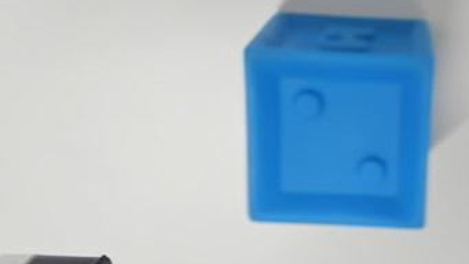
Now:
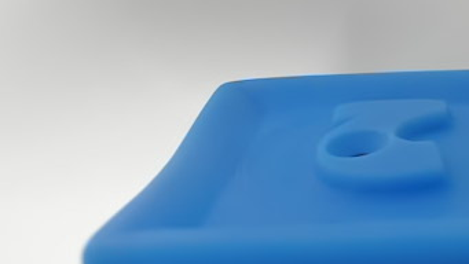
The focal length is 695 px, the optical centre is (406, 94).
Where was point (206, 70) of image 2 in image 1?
[228, 31]
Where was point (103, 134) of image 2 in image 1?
[159, 65]
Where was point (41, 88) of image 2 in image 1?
[124, 33]
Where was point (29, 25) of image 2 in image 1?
out of view
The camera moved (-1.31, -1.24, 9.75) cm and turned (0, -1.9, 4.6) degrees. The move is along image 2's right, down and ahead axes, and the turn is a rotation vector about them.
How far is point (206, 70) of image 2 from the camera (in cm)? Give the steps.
Match in image 1: (228, 31)
Lens distortion: small
Corrected for the turn = (228, 31) rotated by (0, 1.9, -4.6) degrees = (248, 45)
Shift in x = 248 - 206 = 42 px
Pixels from centre = 248 - 406 = -158 px
Depth = (focal length × move right - pixels from centre × move ahead) / shift = (695 × (-1.31) - (-158) × 9.75) / 42 = (-910.45 - (-1540.5)) / 42 = 630.05 / 42 = 15.0 cm
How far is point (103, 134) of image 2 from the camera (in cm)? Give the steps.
Match in image 1: (159, 65)
Lens distortion: small
Corrected for the turn = (159, 65) rotated by (0, 1.9, -4.6) degrees = (183, 84)
Shift in x = 183 - 103 = 80 px
Pixels from centre = 183 - 406 = -223 px
Depth = (focal length × move right - pixels from centre × move ahead) / shift = (695 × (-1.31) - (-223) × 9.75) / 80 = (-910.45 - (-2174.25)) / 80 = 1263.8 / 80 = 15.8 cm
